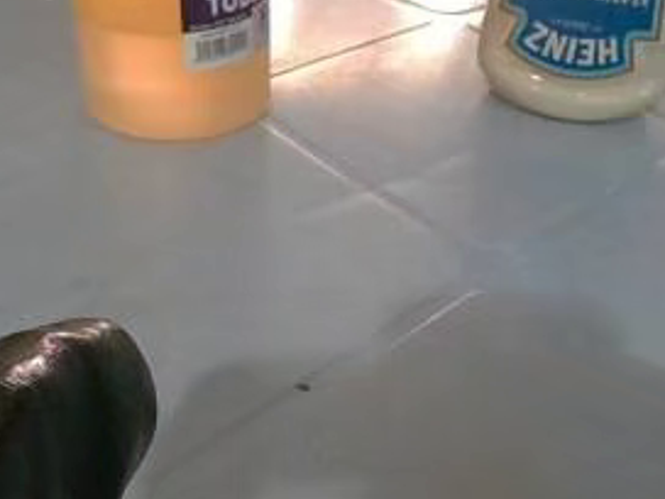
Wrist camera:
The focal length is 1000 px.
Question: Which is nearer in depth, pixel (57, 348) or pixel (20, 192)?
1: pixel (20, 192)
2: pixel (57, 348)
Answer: 2

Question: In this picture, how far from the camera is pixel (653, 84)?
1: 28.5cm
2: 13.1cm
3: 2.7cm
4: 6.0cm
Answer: 1

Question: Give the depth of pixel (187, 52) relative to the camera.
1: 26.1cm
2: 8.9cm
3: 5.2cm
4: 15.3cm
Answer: 1

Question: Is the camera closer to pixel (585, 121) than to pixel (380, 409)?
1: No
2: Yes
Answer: 1

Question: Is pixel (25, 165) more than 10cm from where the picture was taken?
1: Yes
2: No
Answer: 1

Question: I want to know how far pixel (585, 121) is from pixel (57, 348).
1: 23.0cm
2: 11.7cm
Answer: 1

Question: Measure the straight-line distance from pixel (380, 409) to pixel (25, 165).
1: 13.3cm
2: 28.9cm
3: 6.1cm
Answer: 1

